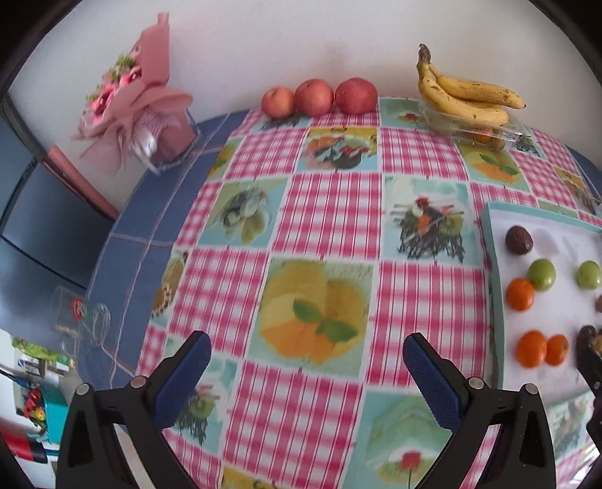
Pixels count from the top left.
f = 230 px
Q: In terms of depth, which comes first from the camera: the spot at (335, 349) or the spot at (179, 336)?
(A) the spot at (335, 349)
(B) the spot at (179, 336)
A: A
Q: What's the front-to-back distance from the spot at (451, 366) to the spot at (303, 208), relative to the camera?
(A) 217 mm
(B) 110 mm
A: A
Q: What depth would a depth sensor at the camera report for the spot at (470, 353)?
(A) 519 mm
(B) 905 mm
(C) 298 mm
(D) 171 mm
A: D
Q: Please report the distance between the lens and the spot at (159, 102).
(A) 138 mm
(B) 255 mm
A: B
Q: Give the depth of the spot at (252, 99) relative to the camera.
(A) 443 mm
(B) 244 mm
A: A
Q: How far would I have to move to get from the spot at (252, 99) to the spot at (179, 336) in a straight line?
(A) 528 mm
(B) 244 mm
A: A
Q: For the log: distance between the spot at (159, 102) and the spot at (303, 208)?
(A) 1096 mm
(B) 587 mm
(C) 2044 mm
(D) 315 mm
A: D
